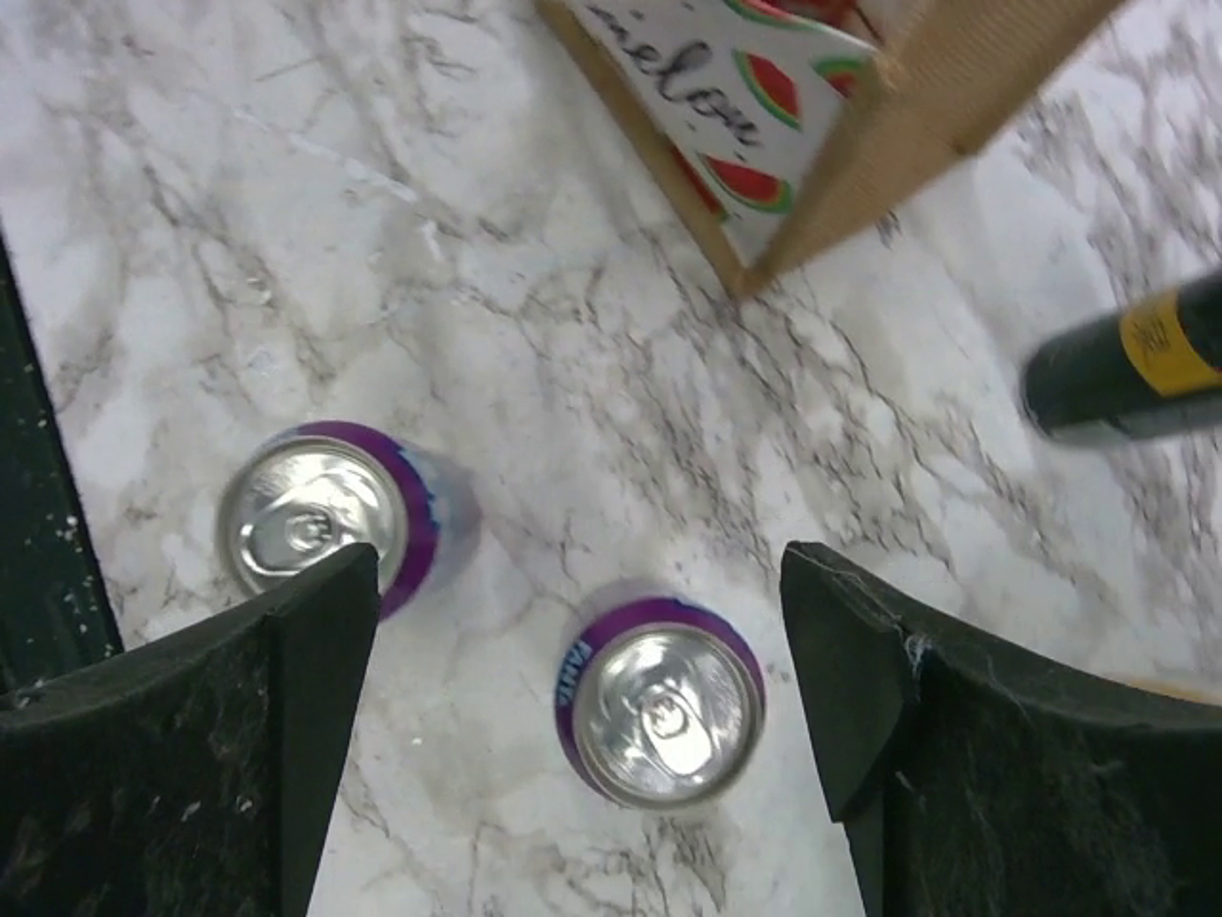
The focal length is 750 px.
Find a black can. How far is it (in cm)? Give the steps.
Location: (1135, 373)
Opposite edges: (1113, 315), (1160, 436)
Span in the image = √((1160 - 1113)² + (436 - 315)²) = 130 px
Physical span ≈ 5.0 cm
Distance = focal length · physical span / span in the image = 750 · 5.0 / 130 = 28.8 cm
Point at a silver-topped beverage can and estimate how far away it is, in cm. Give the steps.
Location: (659, 686)
Opposite edges: (611, 799), (705, 609)
Span in the image = √((705 - 611)² + (799 - 609)²) = 212 px
Physical span ≈ 6.1 cm
Distance = focal length · physical span / span in the image = 750 · 6.1 / 212 = 21.6 cm
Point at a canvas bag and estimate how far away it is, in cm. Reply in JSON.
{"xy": [957, 65], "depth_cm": 24.2}
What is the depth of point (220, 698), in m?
0.086
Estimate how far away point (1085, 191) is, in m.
0.357
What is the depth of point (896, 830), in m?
0.093
